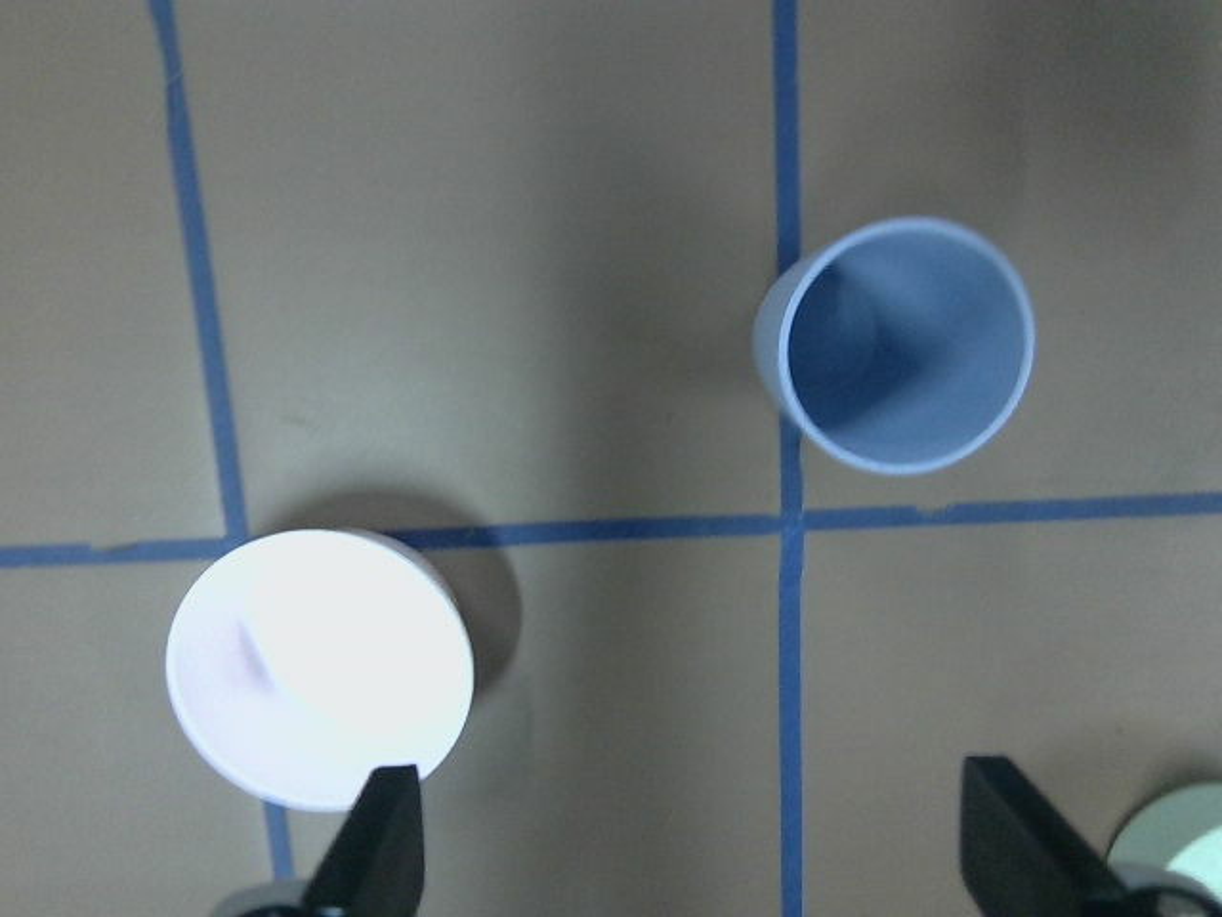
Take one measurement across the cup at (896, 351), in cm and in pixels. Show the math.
Real size ≈ 8.3 cm
Opposite edges: (783, 410), (1022, 286)
Size in the image = sqrt((1022 - 783)^2 + (410 - 286)^2) = 269 px
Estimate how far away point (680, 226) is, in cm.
36.3
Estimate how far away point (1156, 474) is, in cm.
38.6
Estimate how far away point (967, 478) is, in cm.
38.5
